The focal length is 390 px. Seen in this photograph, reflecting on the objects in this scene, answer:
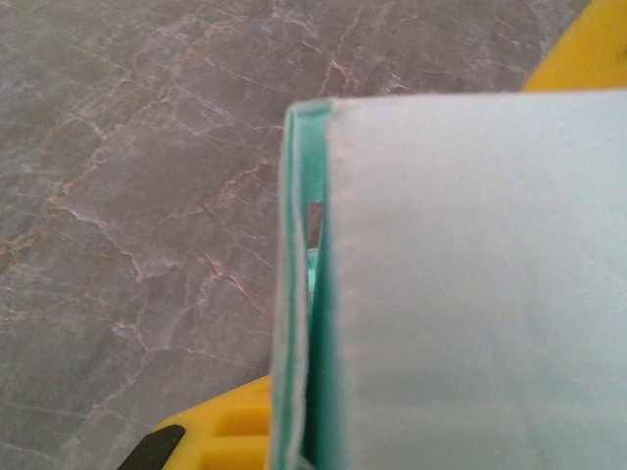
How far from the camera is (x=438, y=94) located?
0.656 feet

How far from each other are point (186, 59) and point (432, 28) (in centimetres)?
14.6

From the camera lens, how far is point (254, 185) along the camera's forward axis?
15.1cm

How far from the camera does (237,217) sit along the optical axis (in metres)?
0.143

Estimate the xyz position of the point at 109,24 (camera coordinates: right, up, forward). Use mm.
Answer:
(-92, 98, 177)

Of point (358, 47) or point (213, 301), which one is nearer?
point (213, 301)

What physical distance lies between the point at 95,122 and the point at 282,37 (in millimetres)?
102

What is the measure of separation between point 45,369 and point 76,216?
50mm

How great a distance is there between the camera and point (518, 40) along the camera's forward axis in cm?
24.2

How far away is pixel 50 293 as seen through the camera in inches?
4.64

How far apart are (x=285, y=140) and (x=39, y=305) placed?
0.344 feet

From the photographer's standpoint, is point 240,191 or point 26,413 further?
point 240,191

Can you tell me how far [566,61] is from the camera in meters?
0.090

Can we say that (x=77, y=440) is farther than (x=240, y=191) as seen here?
No

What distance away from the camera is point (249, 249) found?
0.453 ft

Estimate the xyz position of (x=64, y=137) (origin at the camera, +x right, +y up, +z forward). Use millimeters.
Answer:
(-92, 37, 144)

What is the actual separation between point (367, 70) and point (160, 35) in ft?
0.336

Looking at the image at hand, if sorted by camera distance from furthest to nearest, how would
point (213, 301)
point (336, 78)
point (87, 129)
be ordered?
point (336, 78) → point (87, 129) → point (213, 301)

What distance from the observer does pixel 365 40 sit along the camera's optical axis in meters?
0.210

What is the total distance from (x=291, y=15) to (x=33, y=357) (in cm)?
19.6

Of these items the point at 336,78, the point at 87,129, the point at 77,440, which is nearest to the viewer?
the point at 77,440

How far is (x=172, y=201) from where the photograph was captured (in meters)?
0.141

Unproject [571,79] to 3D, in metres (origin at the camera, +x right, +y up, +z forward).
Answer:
(0.062, 0.037, 0.090)
